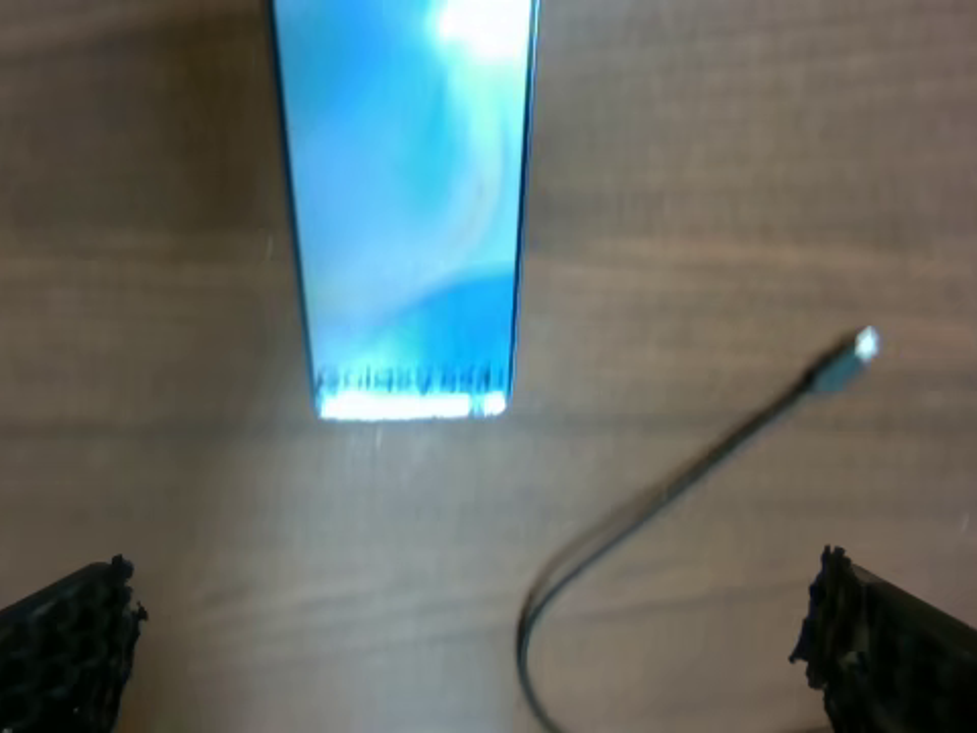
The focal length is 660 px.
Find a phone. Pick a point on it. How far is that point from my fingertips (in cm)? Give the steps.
Where the fingertips would meet: pixel (442, 602), depth ≈ 9.5 cm
Phone: pixel (404, 72), depth ≈ 19.0 cm
Ahead = object depth - fingertip depth = 19.0 - 9.5 = 9.5 cm
Right of the fingertips ≈ -1.2 cm
Down from the fingertips ≈ -11.9 cm
Straight-line distance = sqrt(ahead^2 + right^2 + down^2) = sqrt(9.5^2 + (-1.2)^2 + (-11.9)^2) = 15.3 cm
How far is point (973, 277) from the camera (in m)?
0.25
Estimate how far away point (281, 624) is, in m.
0.32
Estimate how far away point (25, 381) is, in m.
0.24
